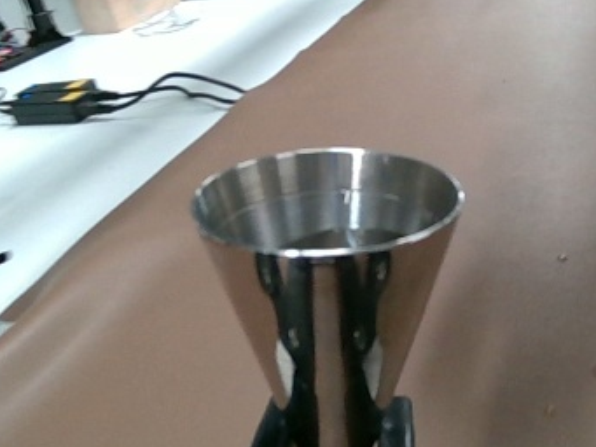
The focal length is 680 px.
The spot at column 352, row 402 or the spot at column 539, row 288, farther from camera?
The spot at column 539, row 288.

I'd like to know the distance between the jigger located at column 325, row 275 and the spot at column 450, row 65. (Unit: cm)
Around 77.7 centimetres.

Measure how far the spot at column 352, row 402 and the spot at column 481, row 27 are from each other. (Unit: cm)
Around 92.7 centimetres.

